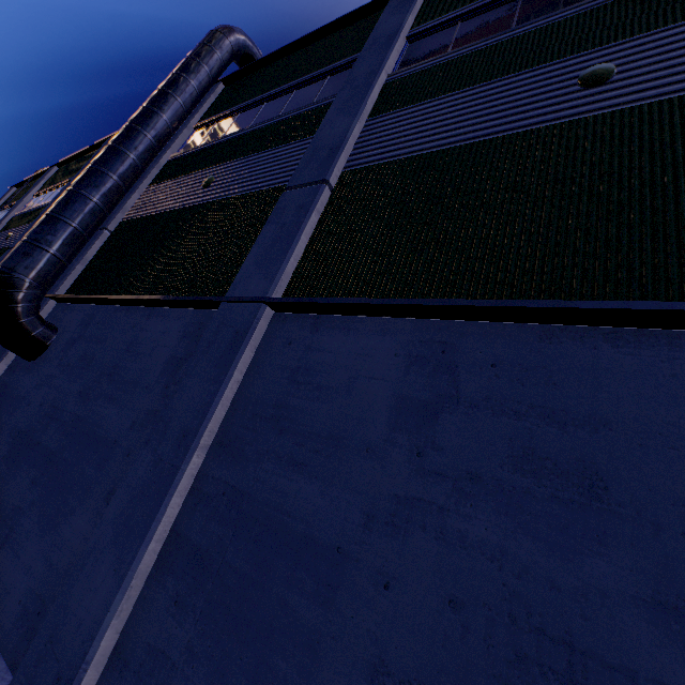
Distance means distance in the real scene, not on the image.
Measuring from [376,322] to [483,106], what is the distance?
3.97 metres

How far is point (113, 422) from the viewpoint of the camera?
17.6 ft

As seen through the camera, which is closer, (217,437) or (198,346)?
(217,437)

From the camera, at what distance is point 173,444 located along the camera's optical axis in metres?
4.21

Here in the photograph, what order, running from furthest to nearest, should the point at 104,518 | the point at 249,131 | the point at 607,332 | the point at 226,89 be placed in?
1. the point at 226,89
2. the point at 249,131
3. the point at 104,518
4. the point at 607,332

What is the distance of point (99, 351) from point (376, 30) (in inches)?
381

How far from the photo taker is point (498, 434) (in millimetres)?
2863

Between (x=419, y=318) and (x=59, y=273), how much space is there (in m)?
8.91

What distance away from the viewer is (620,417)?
8.38 ft

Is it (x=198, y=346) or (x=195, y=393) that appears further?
(x=198, y=346)

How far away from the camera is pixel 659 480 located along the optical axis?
2.29m

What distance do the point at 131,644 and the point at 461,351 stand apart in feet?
14.3

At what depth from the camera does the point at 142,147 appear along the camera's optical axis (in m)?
9.38

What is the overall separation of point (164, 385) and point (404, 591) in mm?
4340

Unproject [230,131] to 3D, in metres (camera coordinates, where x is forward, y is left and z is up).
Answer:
(10.46, 3.42, 6.46)

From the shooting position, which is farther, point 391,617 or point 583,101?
point 583,101

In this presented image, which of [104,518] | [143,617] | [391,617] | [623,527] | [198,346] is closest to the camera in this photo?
[623,527]

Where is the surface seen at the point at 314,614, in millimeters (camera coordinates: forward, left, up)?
(2799, 232, -2226)

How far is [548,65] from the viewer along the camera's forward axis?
5008mm

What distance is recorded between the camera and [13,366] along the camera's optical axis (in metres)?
8.38

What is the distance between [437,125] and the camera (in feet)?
18.1

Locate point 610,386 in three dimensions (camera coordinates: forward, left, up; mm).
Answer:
(2678, -2096, -347)

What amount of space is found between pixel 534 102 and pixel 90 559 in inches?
317
